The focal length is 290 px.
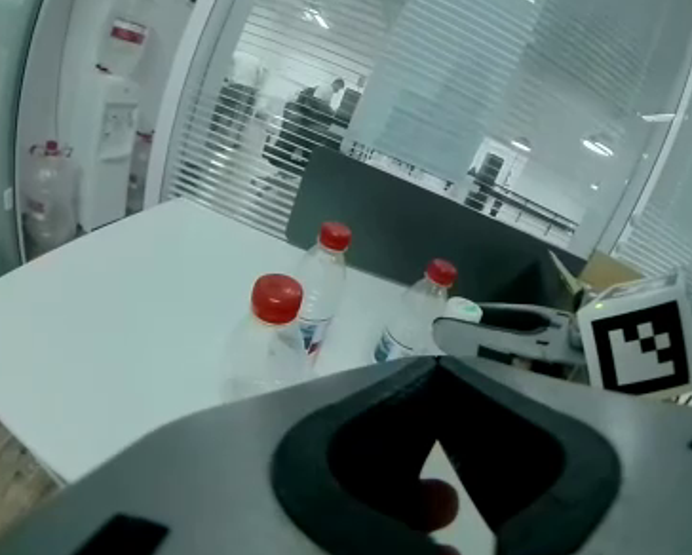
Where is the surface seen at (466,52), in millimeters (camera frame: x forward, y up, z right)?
(489, 519, 252)

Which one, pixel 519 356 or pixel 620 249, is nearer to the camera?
pixel 519 356

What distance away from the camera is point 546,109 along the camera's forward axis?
1.650ft

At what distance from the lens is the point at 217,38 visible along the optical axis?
0.57m

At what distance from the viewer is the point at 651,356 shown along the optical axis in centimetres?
10.4

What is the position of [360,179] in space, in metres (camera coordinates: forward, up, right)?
(0.607, 0.211, 0.025)

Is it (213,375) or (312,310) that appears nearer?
(312,310)

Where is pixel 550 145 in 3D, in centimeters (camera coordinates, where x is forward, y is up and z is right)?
(54.4, 32.3, 50.5)

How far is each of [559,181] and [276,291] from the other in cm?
75.4

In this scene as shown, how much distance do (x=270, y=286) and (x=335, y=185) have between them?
18.87 inches

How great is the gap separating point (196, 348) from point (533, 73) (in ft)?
2.83

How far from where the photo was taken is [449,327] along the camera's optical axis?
22.5 cm

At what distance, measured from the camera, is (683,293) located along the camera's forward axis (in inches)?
3.50

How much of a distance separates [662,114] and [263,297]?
41.05 inches

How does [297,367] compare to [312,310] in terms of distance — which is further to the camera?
[312,310]

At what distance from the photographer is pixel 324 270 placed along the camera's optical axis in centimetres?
31.5

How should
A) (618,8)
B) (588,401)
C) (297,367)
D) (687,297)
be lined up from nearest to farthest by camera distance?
(588,401)
(687,297)
(297,367)
(618,8)

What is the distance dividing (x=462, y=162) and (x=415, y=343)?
0.50 m

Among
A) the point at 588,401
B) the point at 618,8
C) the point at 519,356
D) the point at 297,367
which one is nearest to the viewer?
the point at 588,401

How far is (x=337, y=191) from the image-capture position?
0.63 meters

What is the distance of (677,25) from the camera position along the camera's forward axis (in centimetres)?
24.3

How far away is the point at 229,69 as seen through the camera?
599 mm

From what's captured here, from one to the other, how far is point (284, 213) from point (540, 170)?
678mm
